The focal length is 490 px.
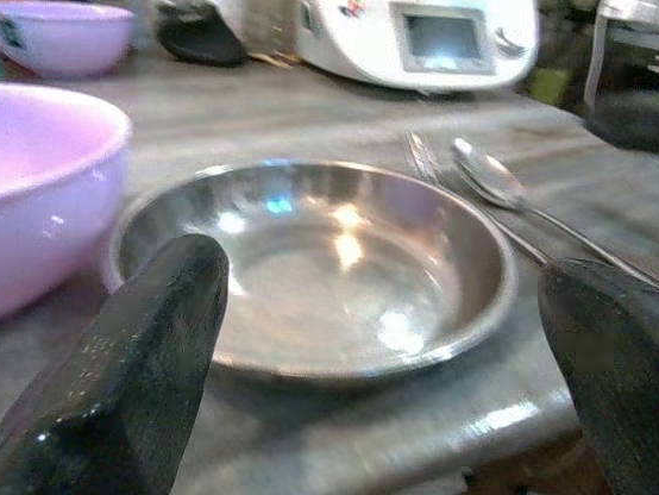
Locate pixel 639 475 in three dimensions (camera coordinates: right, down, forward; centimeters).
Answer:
(4.5, 3.3, 6.9)

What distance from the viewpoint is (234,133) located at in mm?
389

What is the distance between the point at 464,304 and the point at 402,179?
0.262ft

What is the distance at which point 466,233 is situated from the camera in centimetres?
22.5

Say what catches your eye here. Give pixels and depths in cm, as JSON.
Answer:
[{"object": "plate", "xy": [325, 267], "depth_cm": 22.6}]

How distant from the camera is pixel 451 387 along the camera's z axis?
0.172 metres

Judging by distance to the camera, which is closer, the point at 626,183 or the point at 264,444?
the point at 264,444

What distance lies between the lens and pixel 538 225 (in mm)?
284

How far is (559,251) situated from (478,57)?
0.363 metres

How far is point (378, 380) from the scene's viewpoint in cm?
14.4

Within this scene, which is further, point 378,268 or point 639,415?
point 378,268

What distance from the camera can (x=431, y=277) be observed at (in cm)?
21.9

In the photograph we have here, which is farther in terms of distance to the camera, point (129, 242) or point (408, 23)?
point (408, 23)

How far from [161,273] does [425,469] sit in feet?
0.355

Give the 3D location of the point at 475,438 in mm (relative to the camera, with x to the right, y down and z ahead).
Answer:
(47, 62, 156)

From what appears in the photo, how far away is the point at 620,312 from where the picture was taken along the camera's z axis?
0.237 ft

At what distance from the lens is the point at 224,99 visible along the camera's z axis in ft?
1.572

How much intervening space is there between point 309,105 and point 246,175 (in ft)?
0.856
